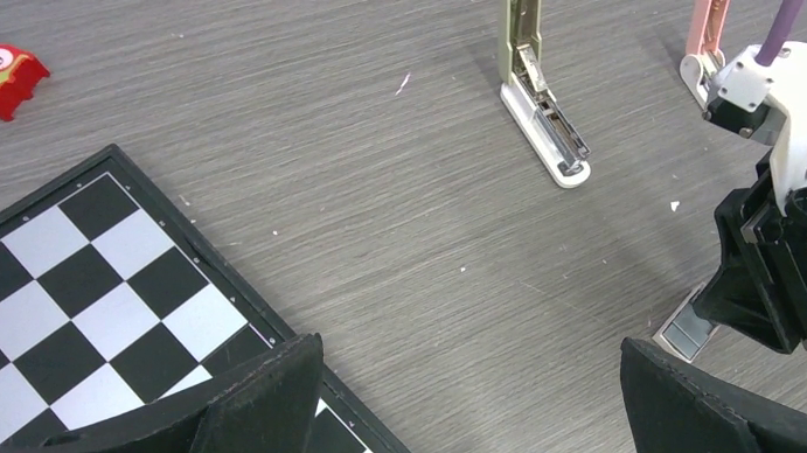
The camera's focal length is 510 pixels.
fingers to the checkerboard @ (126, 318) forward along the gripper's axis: 9.5 cm.
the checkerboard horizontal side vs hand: Left.
